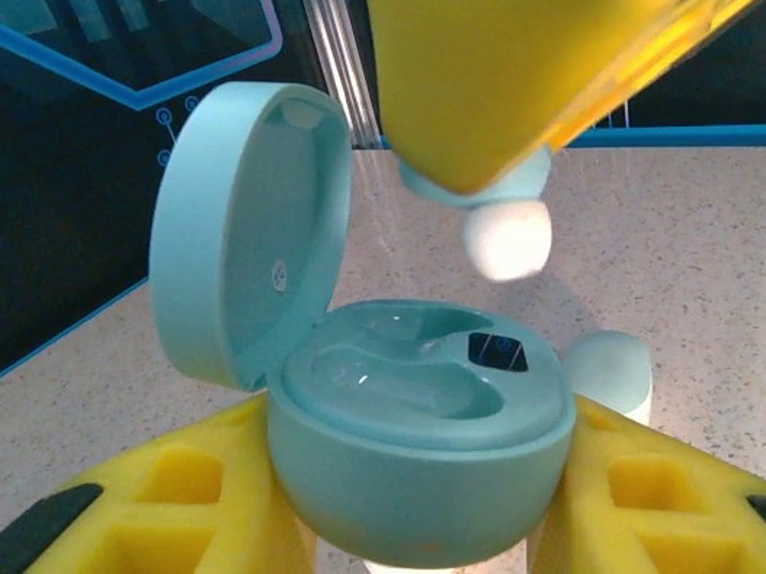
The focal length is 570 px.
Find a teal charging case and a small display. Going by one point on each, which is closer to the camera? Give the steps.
Teal charging case: at (422, 417), depth ≈ 5.9 cm
Small display: at (499, 352), depth ≈ 8.0 cm
Comparison: 5.9 < 8.0
Closer: teal charging case
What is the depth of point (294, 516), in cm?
7.0
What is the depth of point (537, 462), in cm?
5.9
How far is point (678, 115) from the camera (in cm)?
58.4
